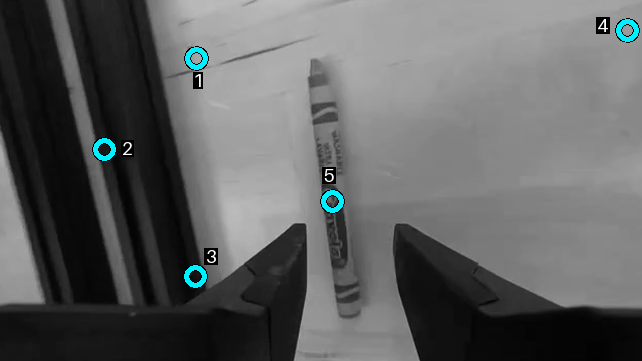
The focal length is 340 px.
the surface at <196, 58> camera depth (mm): 125
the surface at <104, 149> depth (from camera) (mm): 126
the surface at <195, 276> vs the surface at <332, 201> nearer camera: surface at <332, 201>
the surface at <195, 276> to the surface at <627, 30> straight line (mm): 158
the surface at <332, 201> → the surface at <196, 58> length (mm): 74
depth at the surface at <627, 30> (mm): 82
